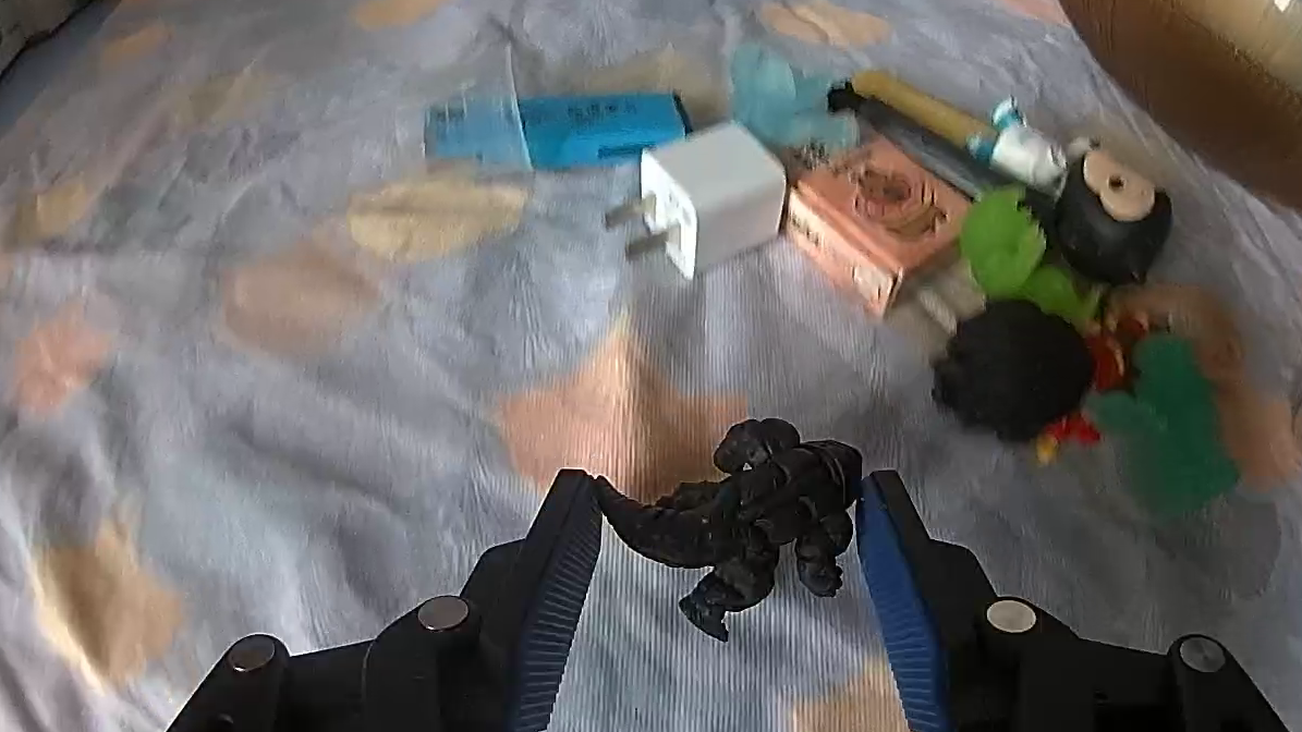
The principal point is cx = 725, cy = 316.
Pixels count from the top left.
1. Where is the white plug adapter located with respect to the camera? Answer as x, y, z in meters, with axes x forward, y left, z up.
(0.157, 0.002, 0.024)
